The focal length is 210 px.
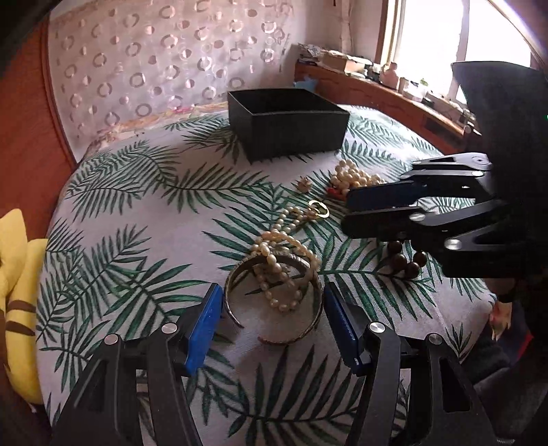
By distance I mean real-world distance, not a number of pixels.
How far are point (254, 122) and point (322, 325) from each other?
190 millimetres

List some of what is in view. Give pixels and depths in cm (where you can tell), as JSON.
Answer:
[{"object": "gold ring-shaped clasp", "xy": [319, 209]}, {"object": "open metal cuff bangle", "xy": [236, 284]}, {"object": "leaf-print cloth", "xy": [137, 212], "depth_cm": 17.4}, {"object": "small pale ornament", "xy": [303, 185], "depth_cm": 19.5}]

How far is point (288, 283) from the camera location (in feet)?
0.46

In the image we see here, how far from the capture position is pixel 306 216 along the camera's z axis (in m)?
0.18

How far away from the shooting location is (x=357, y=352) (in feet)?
0.22

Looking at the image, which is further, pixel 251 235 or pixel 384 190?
pixel 251 235

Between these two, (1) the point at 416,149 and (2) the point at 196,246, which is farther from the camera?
(1) the point at 416,149

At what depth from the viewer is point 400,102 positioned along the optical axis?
1015mm

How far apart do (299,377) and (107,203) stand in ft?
0.81

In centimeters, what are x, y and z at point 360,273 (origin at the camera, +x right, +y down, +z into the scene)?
(6.5, 3.0, 14.7)

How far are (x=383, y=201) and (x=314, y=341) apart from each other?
0.354 feet

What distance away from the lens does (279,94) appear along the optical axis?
28.1 centimetres

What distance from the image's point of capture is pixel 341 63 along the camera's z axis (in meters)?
1.27

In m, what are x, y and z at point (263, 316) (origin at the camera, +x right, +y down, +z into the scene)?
(-0.006, 0.052, 0.125)

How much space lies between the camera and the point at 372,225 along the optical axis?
11.6cm

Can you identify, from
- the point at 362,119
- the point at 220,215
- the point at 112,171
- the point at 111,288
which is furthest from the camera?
the point at 362,119

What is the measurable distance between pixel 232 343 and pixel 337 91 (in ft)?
6.41

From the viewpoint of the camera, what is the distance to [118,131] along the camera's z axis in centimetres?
89.2
